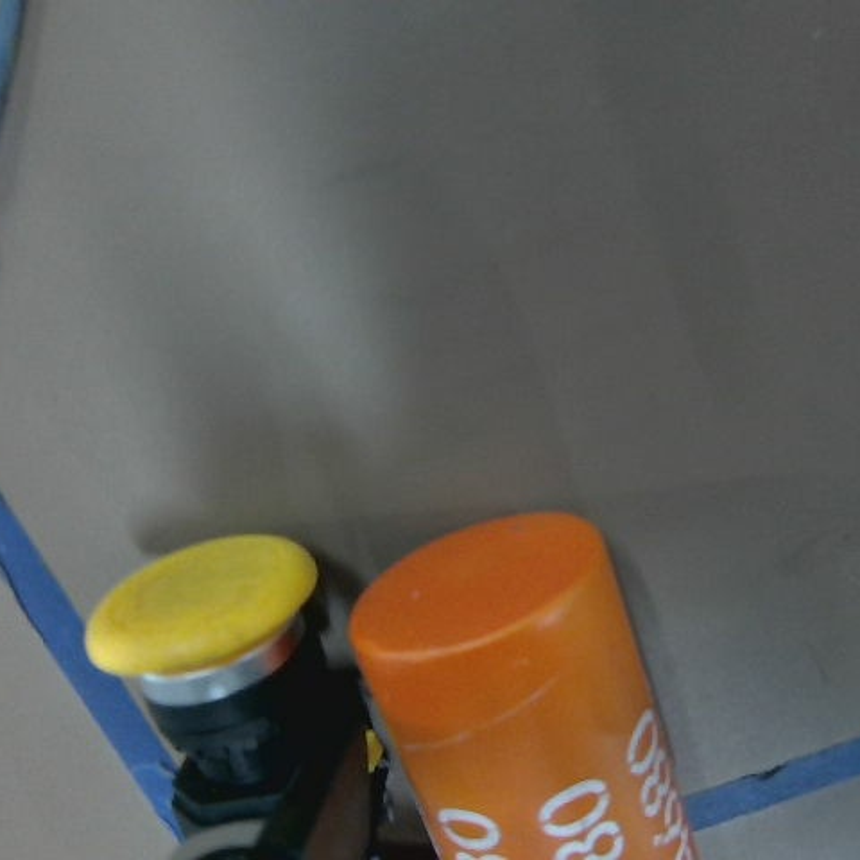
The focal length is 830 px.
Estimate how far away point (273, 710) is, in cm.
14.6
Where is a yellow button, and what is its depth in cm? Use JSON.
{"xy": [199, 608], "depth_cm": 14.0}
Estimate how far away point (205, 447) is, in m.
0.16
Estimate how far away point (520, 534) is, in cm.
15.4
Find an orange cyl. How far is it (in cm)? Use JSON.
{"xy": [495, 644], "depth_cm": 12.7}
